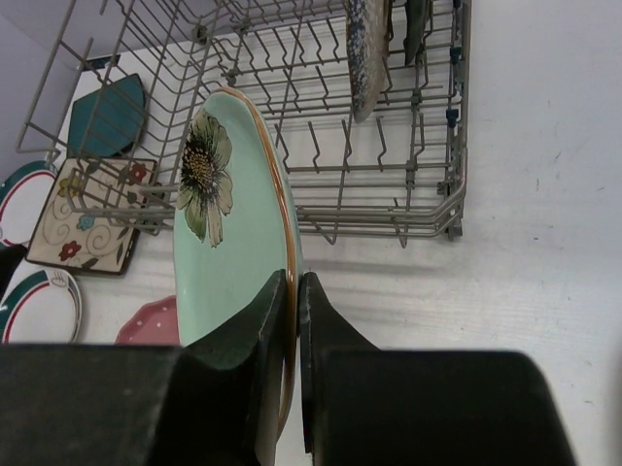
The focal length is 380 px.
camera distance: pixel (384, 110) less than pixel (310, 24)? (Y/N)
Answer: Y
camera distance: pixel (166, 321) less than pixel (431, 217)? (Y/N)
Answer: N
camera distance: pixel (362, 129) less than pixel (52, 240)? (Y/N)
Answer: Y
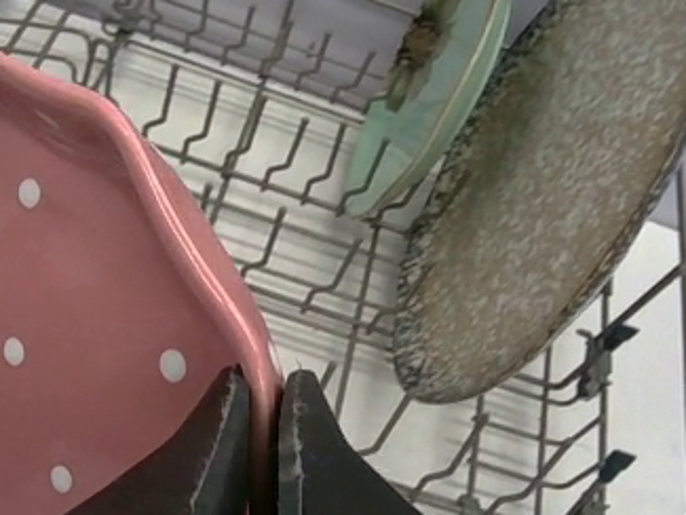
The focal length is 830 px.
camera distance: pixel (184, 51) less than pixel (93, 157)? (Y/N)
Answer: N
camera distance: pixel (613, 463) less than pixel (305, 169)? (Y/N)
Answer: Y
camera distance: pixel (659, 410) less than pixel (26, 233)? (Y/N)
Answer: N
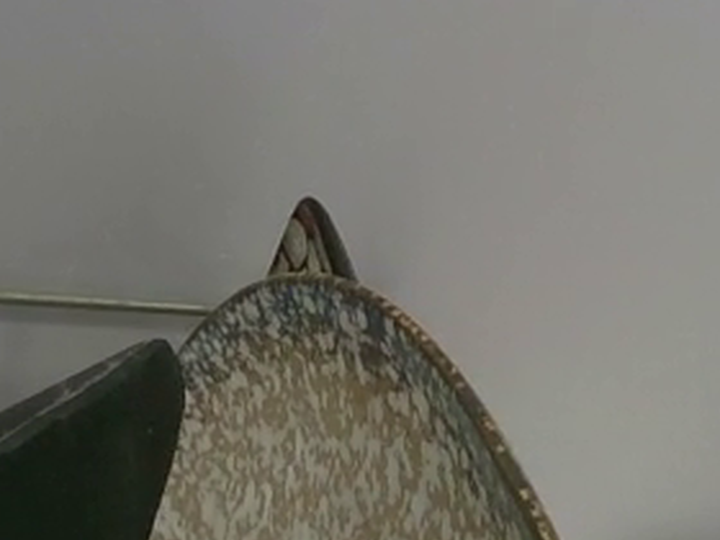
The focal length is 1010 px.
camera distance: pixel (469, 507) less than pixel (538, 181)? (Y/N)
Answer: Y
camera distance: pixel (479, 453) less than pixel (487, 307)? (Y/N)
Answer: Y
camera distance: pixel (129, 304) less than pixel (644, 500)? (Y/N)
Answer: Y
